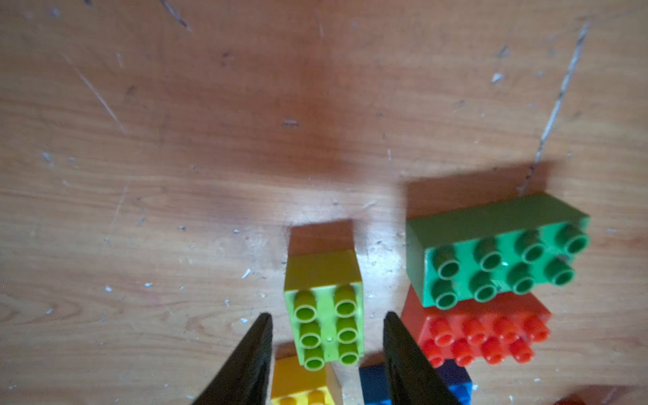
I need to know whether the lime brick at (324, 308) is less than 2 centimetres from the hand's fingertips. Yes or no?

Yes.

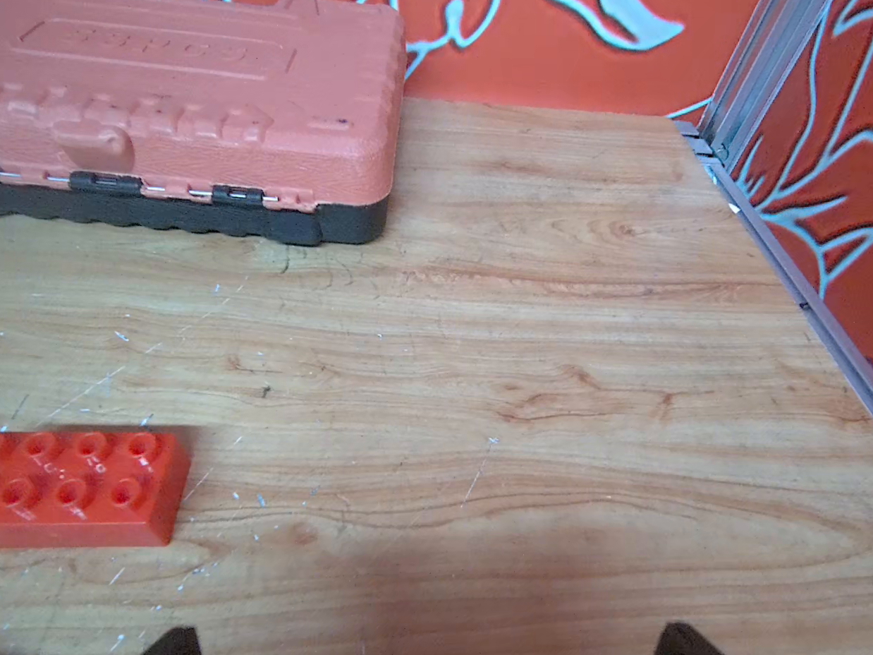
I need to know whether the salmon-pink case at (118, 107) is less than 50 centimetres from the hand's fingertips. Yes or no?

Yes.

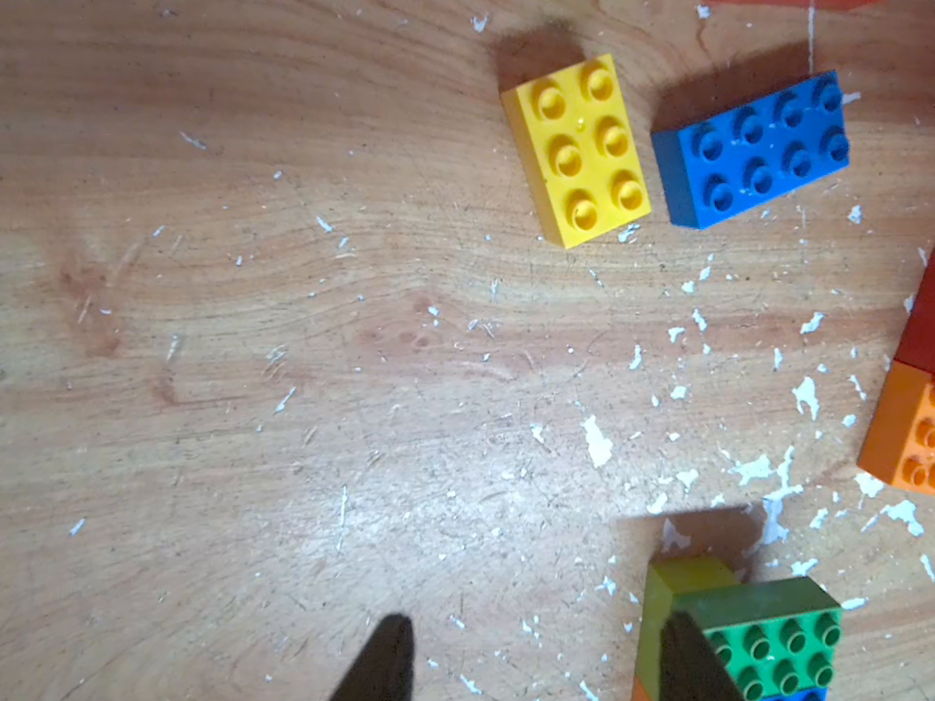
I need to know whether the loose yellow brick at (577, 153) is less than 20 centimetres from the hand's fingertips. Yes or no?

Yes.

